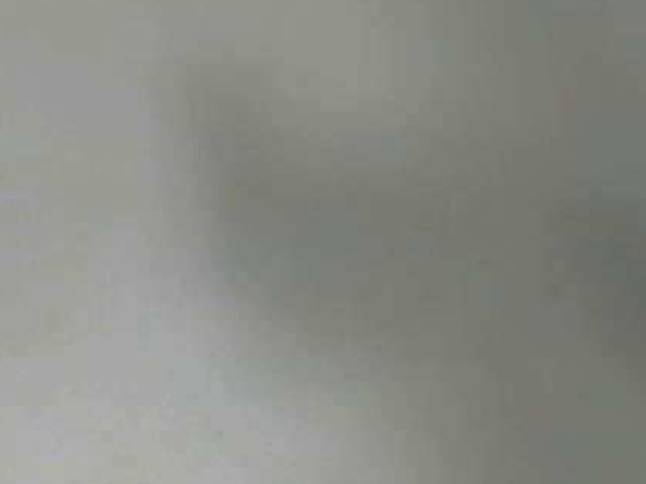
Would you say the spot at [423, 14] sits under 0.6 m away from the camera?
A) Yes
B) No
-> A)
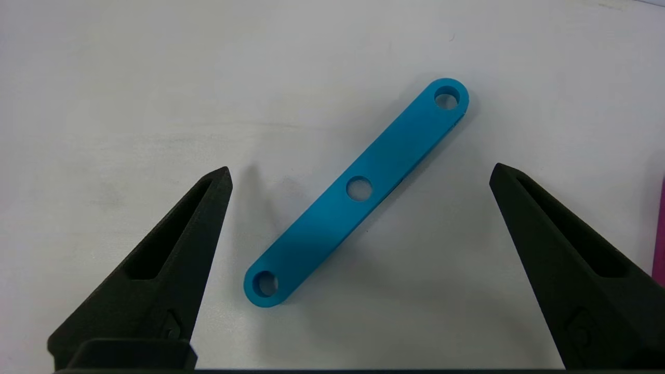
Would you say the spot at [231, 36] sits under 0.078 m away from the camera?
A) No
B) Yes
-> A)
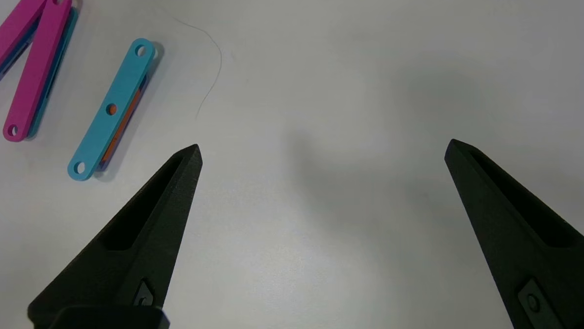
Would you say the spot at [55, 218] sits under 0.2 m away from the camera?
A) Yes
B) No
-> B)
